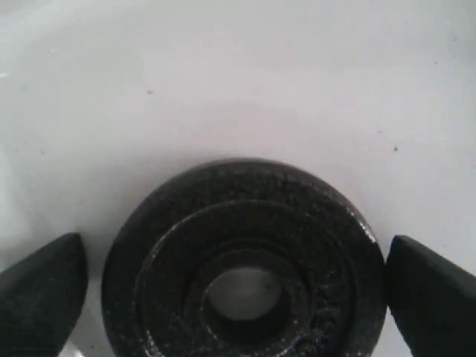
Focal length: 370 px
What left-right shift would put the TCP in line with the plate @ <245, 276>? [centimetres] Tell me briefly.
Should be 0.4 cm right.
